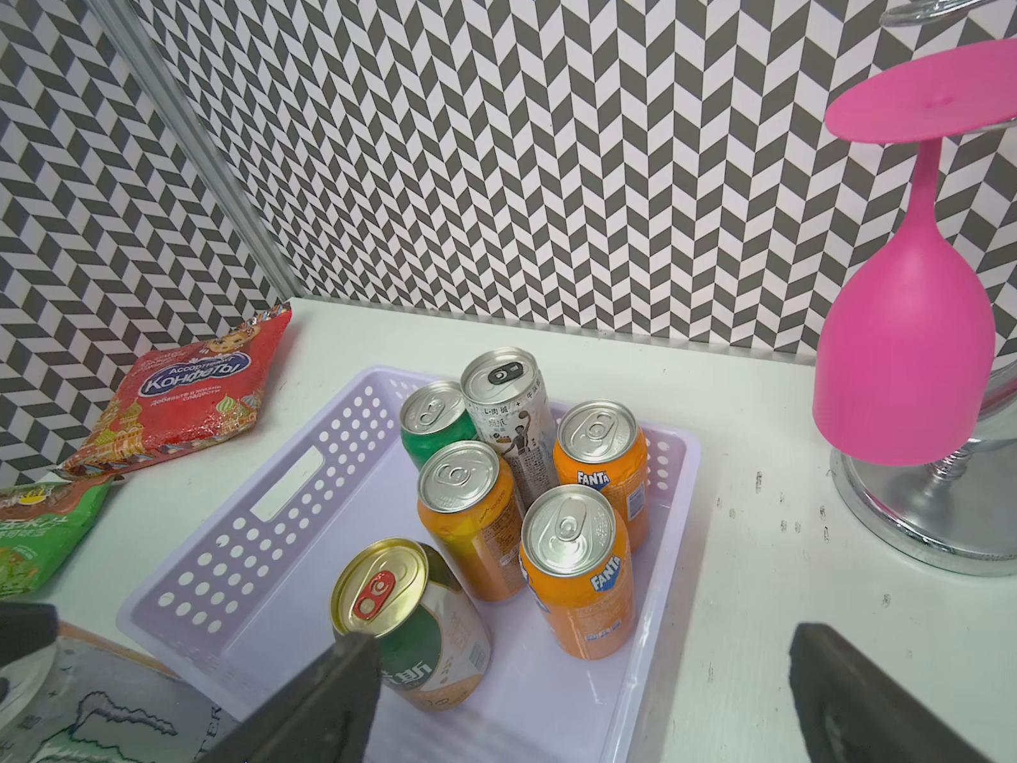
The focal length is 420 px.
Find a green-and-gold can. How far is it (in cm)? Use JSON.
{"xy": [400, 599], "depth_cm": 23.0}
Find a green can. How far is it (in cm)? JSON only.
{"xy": [434, 419], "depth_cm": 31.9}
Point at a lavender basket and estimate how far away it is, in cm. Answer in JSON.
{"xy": [226, 613], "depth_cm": 34.1}
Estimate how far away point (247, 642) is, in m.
0.34
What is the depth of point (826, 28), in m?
0.33
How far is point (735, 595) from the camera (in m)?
0.32
